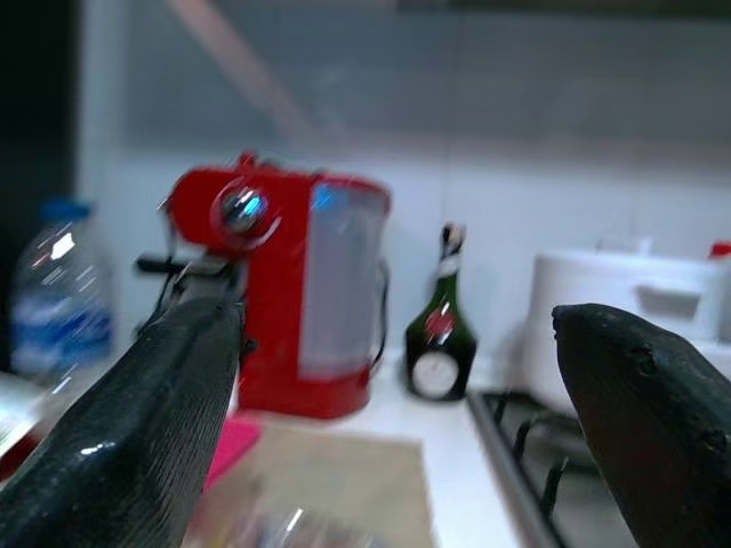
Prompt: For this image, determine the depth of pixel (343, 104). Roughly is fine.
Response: Approximately 29 in

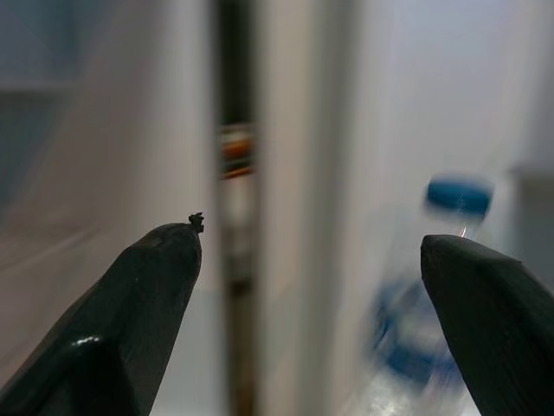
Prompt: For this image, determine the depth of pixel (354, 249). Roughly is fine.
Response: Approximately 8 in

